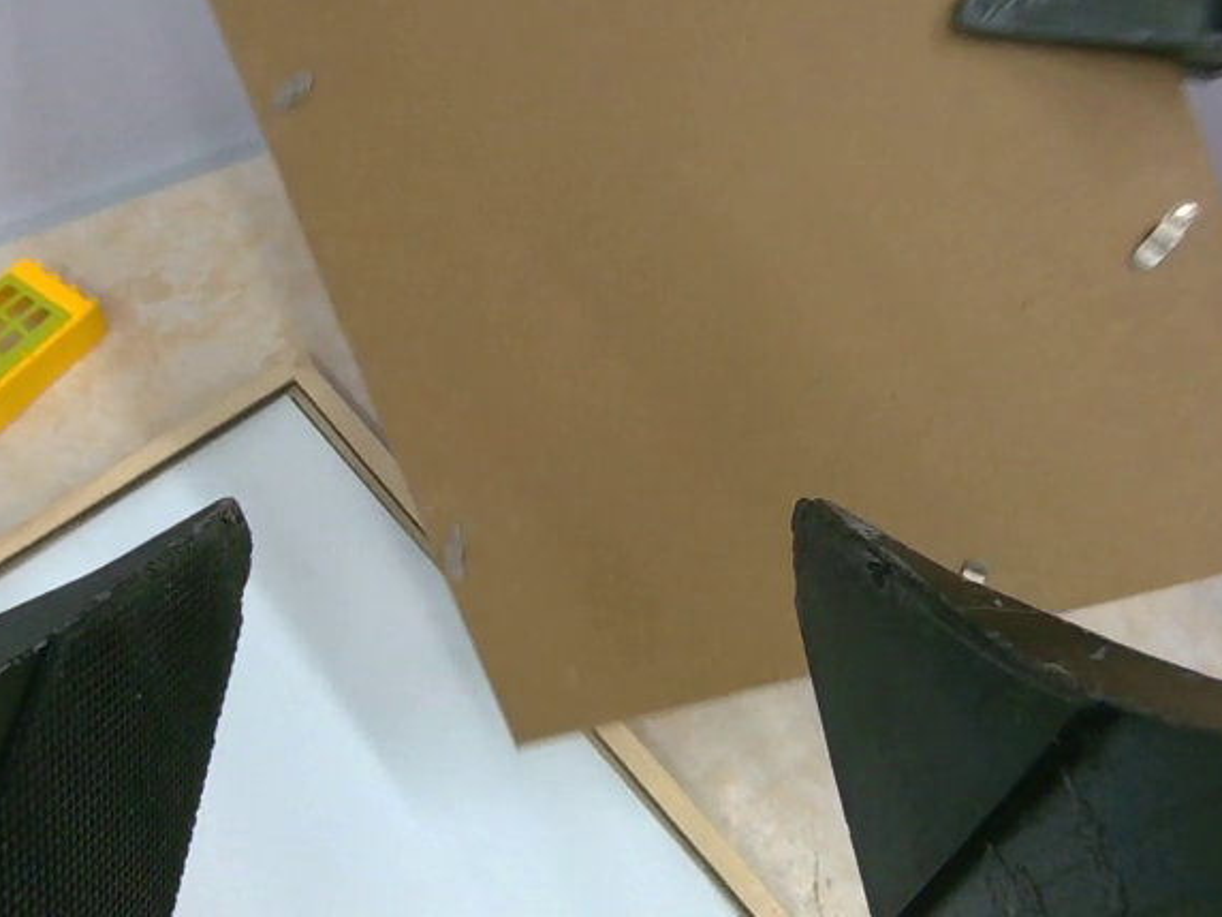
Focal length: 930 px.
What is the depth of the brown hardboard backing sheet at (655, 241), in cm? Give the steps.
Physical span ≈ 30.0 cm
Edge pixels: (342, 318), (1187, 112)
Span in the image = √((1187 − 342)² + (318 − 112)²) = 870 px
Distance from the camera = focal length × physical span ÷ span in the image = 930 × 30.0 ÷ 870 = 32.1 cm
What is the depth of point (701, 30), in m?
0.32
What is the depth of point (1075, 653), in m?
0.09
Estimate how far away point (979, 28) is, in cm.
29.1
